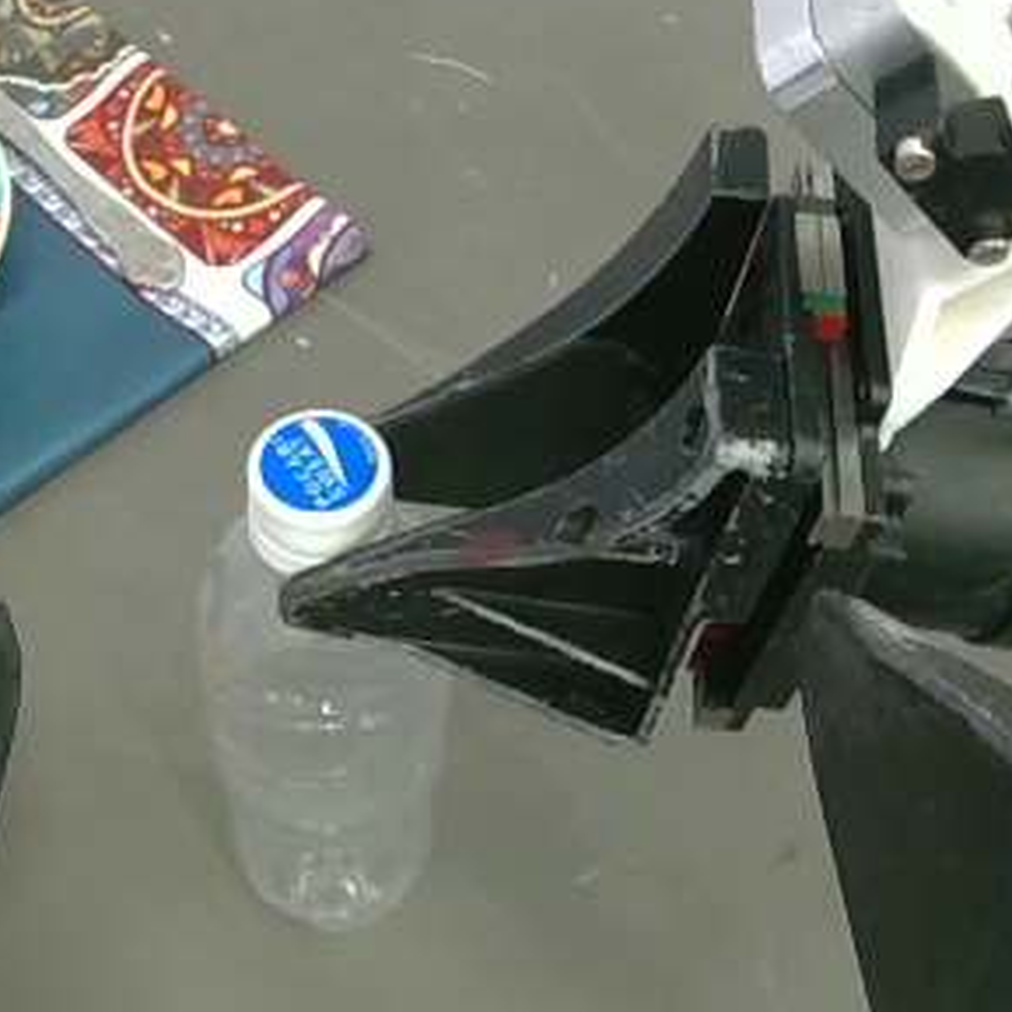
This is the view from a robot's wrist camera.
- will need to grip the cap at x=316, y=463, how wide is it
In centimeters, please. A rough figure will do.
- 3 cm.
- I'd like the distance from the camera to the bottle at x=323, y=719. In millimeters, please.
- 327 mm.
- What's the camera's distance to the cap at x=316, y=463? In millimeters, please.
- 283 mm.
